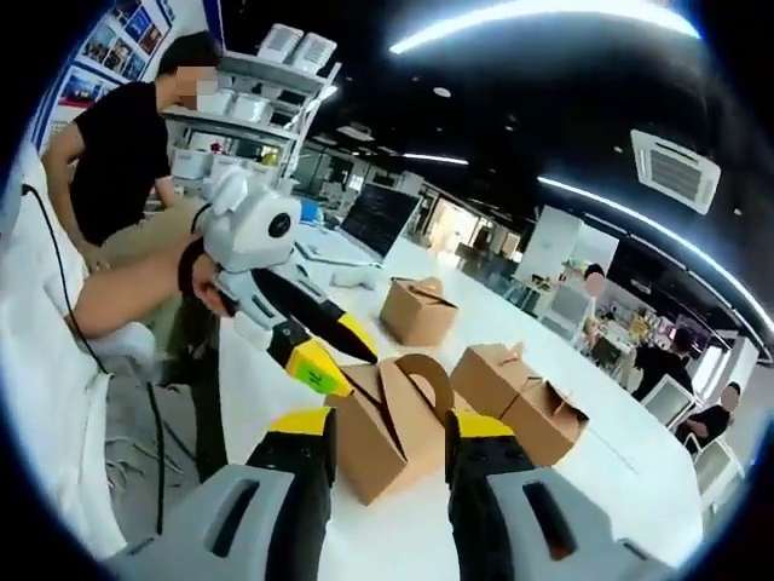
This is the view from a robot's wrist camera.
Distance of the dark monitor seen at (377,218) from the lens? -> 84.6 centimeters
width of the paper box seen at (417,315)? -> 13.7 centimeters
